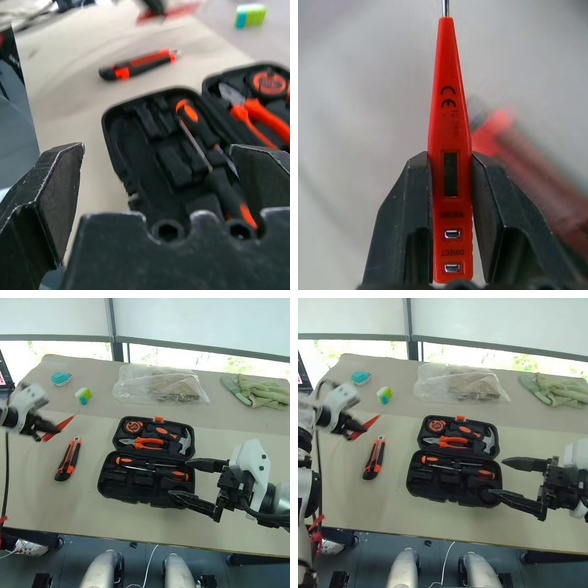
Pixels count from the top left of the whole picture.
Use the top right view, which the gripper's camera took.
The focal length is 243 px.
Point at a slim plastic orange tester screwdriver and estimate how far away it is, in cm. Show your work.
Pixel: (449, 153)
Endpoints: (428, 141), (469, 141)
Size in pixels = 469 - 428 = 41 px
Actual size ≈ 1.5 cm
Depth = focal length × actual size / size in pixels = 243 × 1.5 / 41 = 8.9 cm
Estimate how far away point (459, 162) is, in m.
0.087
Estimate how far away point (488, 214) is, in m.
0.067
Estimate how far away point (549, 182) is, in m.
0.136
